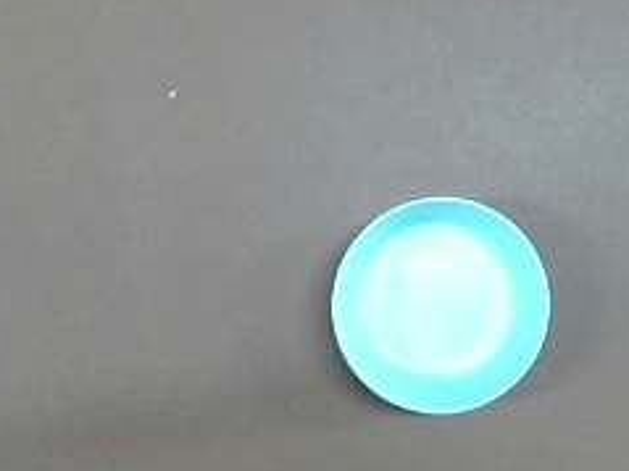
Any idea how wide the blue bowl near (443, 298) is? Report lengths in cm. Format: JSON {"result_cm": 12.0}
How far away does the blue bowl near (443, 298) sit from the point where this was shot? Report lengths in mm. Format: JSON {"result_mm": 588}
